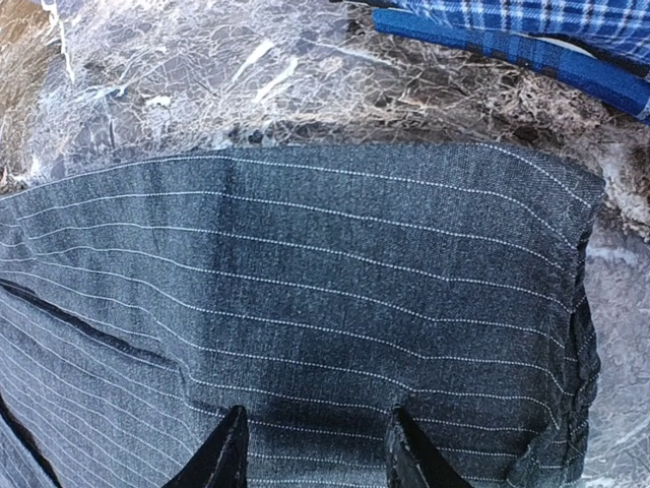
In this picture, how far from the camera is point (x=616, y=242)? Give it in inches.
3.4in.
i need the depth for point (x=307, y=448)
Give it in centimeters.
10.2cm.
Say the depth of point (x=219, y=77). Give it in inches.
5.1in.
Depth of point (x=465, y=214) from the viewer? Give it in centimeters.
9.2cm.
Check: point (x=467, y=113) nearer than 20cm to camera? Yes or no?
Yes.
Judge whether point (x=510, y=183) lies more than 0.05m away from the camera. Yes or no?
Yes.
